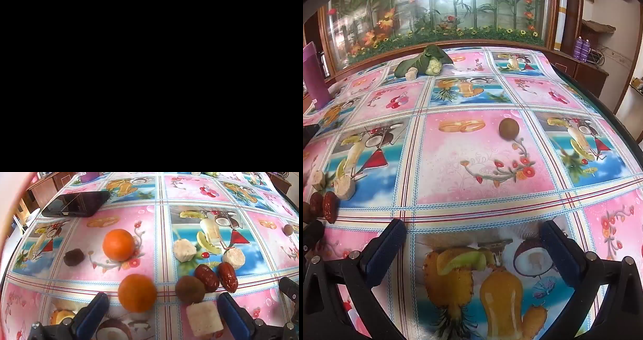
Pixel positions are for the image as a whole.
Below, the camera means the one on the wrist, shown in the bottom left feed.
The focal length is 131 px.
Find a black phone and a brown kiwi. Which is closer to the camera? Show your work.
Black phone: pixel (76, 204), depth ≈ 19.8 cm
Brown kiwi: pixel (190, 289), depth ≈ 9.8 cm
Comparison: 9.8 < 19.8
Closer: brown kiwi
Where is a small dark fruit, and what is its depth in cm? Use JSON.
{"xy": [74, 257], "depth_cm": 13.6}
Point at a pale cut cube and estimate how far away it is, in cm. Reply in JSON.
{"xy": [204, 319], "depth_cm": 8.2}
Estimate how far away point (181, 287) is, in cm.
10.1
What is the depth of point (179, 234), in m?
0.161
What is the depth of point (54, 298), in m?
0.106
